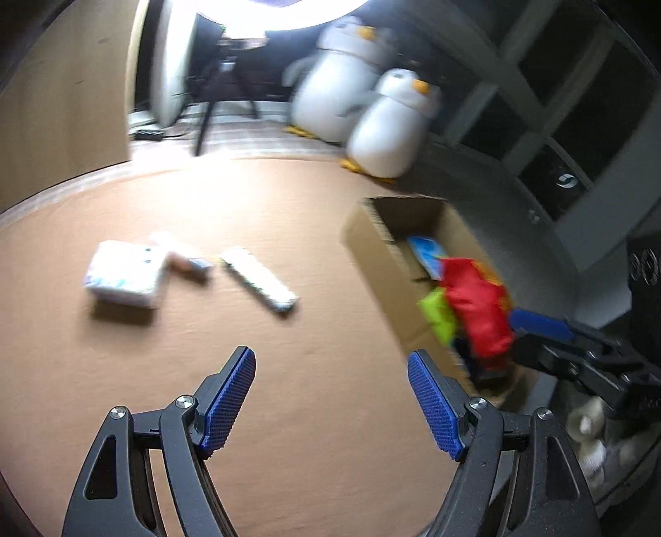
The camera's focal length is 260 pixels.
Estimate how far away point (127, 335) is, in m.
0.183
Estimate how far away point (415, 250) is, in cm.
36.8
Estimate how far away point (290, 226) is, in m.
0.321
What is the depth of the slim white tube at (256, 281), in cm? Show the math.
Actual span ≈ 3.1 cm
Opposite edges: (248, 290), (268, 268)
Apparent span = √((268 - 248)² + (290 - 268)²) = 30 px
Depth = focal length · actual span / apparent span = 260 · 3.1 / 30 = 26.9 cm
